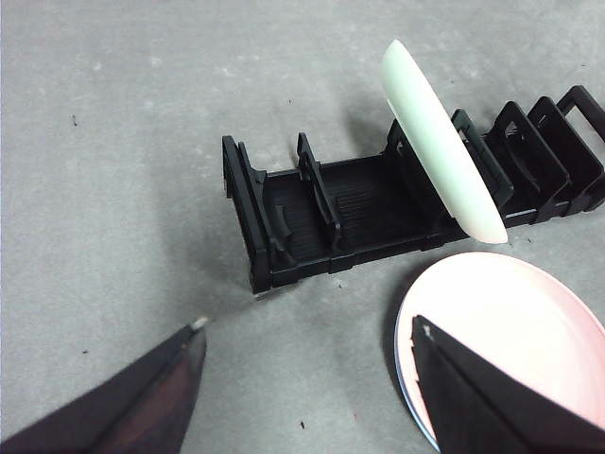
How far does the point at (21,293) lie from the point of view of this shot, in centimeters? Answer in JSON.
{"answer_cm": 36.1}
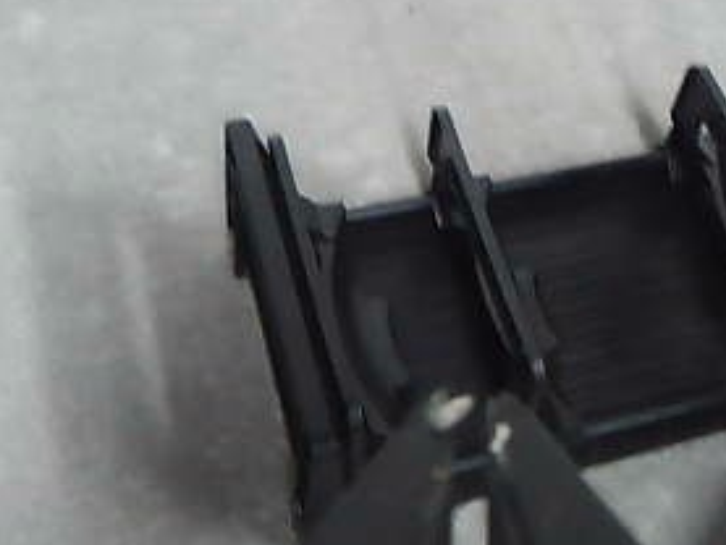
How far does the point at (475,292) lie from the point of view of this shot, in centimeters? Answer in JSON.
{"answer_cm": 44.4}
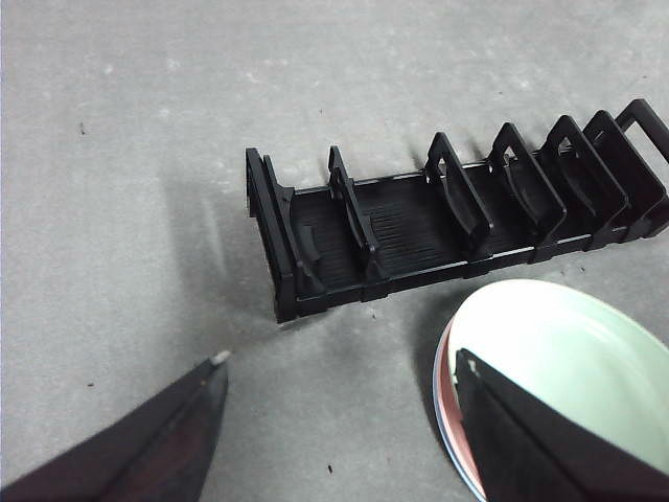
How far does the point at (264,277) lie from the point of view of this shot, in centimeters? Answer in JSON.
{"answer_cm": 40.8}
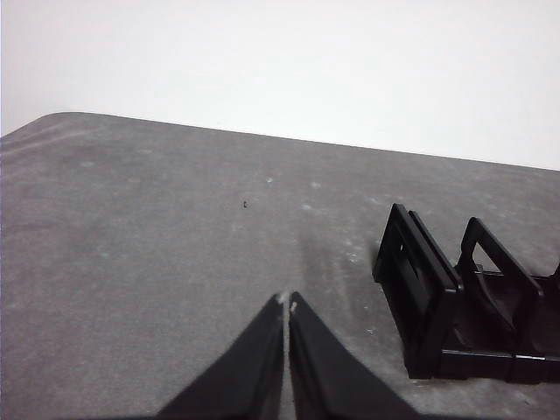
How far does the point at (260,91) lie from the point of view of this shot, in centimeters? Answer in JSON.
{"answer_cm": 70.7}
